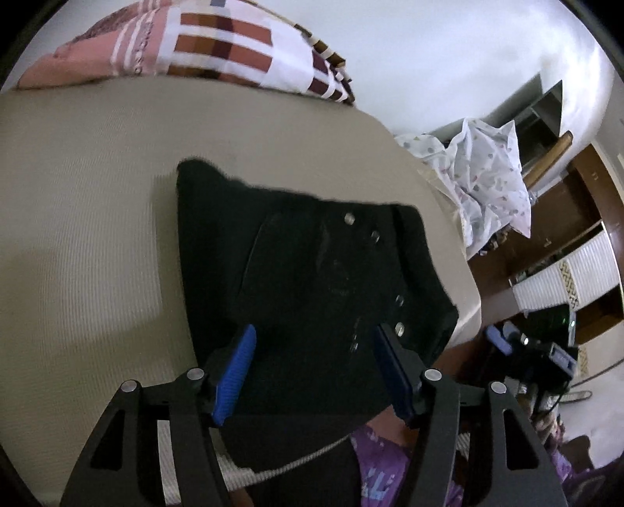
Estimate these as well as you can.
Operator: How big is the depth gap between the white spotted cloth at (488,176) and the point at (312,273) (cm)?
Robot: 58.4 cm
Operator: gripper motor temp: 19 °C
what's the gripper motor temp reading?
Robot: 19 °C
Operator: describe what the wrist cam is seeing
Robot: A black garment with shiny round studs lies on a beige padded surface in front of a gripper with blue pads, with plaid fabric at the top left and a white patterned cloth to the right.
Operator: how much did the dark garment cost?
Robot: Can't tell from the photo.
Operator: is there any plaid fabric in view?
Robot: Yes, there's some at the top left.
